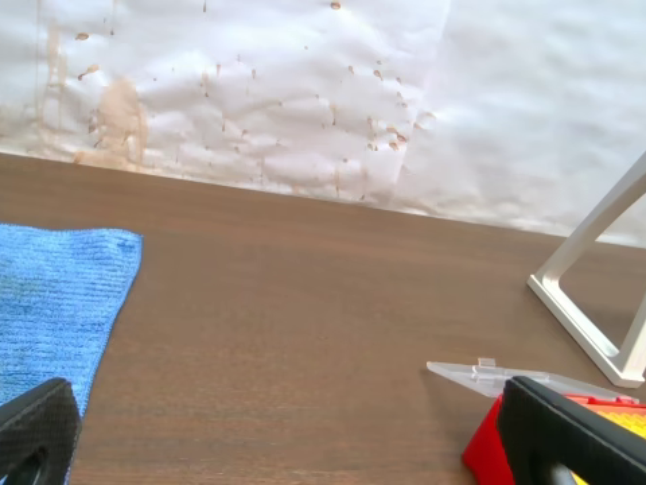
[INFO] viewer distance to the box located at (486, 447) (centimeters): 28.5
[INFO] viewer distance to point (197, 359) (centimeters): 31.9
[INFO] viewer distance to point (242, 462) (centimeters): 25.9
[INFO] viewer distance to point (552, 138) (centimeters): 67.8
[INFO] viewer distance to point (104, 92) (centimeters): 52.1
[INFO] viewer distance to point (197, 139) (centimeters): 56.9
